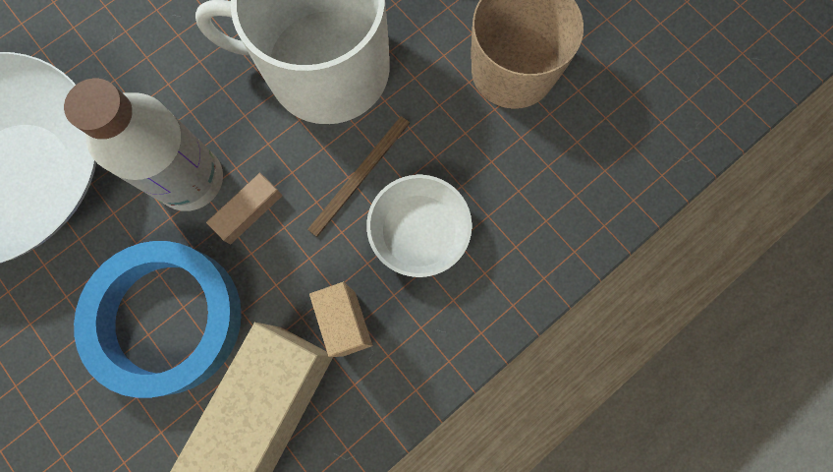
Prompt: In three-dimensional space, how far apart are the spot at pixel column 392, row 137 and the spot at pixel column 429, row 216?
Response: ~6.9 centimeters

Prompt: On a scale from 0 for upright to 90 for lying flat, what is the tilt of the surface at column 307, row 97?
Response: ~1°

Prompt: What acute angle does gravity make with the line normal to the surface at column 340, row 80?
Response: ~90°

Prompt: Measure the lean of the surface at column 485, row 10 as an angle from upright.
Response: ~3°

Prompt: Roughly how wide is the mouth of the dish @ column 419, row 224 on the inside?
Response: ~6.9 centimeters

